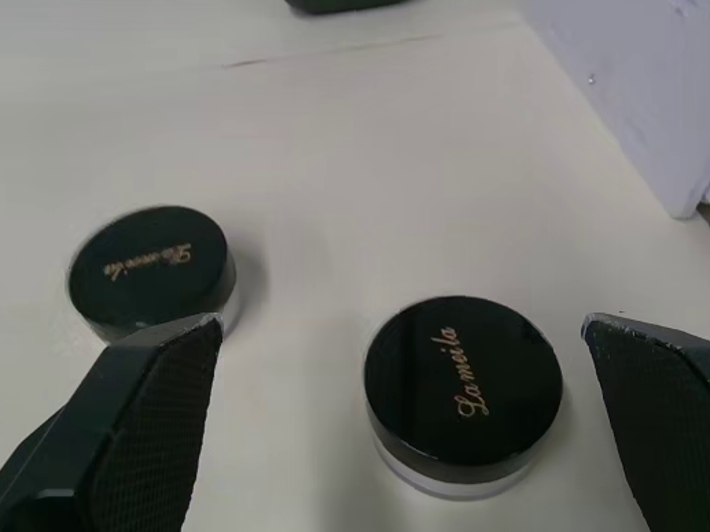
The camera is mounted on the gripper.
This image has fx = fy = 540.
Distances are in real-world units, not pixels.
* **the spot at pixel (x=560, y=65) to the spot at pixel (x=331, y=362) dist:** 21.1 cm
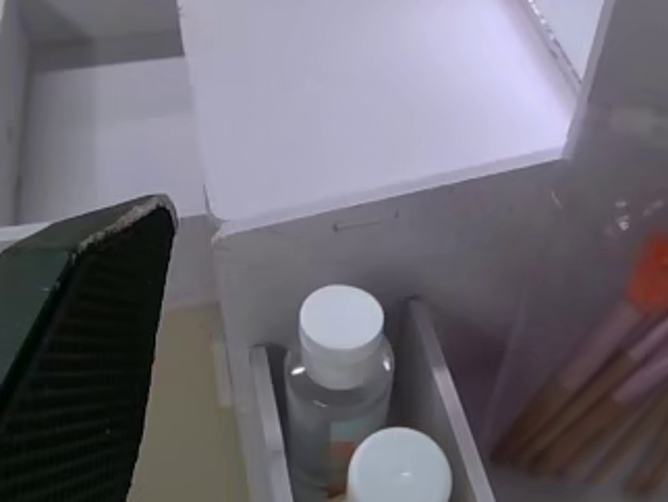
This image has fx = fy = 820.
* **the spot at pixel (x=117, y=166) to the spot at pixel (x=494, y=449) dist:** 17.6 cm
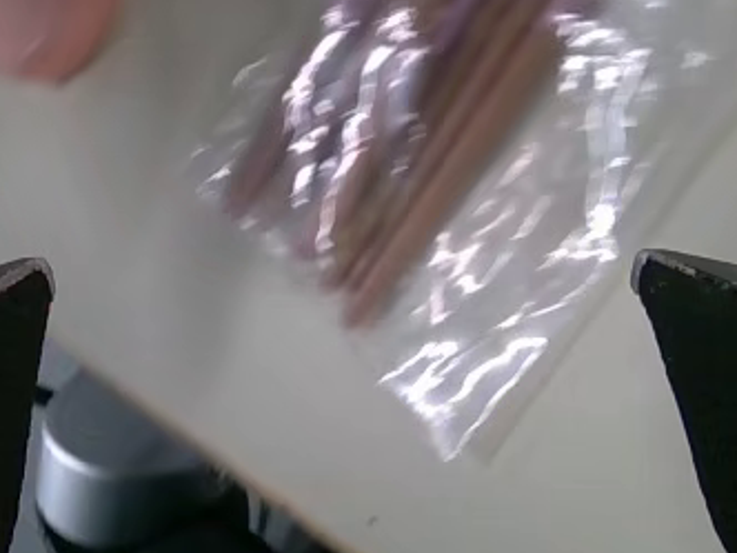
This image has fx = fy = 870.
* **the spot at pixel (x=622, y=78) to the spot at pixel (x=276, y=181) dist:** 7.4 cm
